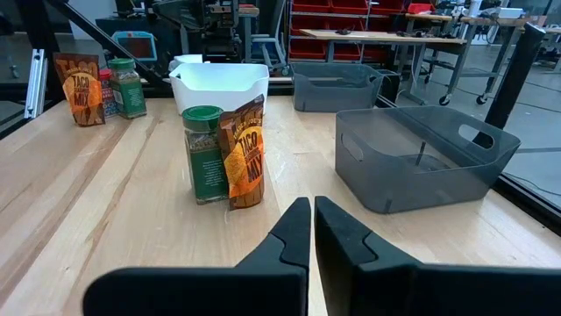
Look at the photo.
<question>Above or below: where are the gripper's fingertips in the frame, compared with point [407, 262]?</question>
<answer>Above</answer>
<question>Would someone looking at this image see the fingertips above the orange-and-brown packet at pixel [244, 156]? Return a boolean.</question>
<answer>False</answer>
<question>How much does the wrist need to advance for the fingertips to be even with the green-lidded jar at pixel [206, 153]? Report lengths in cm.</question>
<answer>19.6 cm</answer>
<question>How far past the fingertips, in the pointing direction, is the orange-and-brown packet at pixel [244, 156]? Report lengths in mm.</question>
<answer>192 mm</answer>
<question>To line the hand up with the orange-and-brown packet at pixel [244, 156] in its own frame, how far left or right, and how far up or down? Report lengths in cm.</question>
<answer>5.1 cm to the left and 5.0 cm down</answer>
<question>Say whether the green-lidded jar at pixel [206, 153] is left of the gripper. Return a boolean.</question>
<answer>True</answer>
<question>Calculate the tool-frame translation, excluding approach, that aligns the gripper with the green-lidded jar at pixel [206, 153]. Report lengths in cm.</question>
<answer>9.3 cm to the left and 4.8 cm down</answer>
